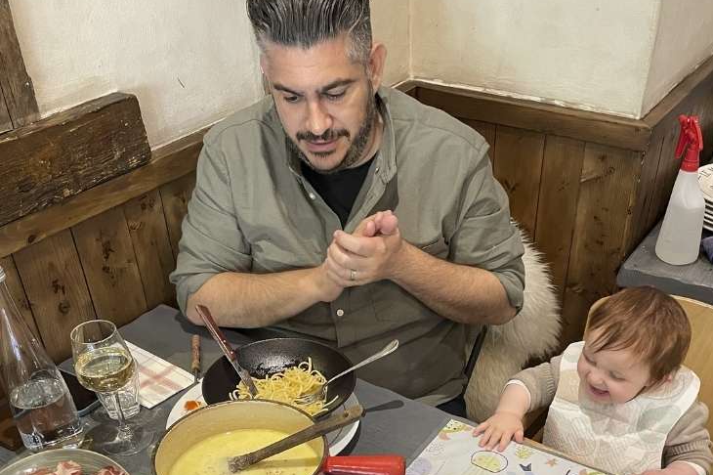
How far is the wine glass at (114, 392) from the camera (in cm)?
121.9
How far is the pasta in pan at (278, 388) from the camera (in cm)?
126.0
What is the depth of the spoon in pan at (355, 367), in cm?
124.2
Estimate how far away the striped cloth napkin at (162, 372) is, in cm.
135.3
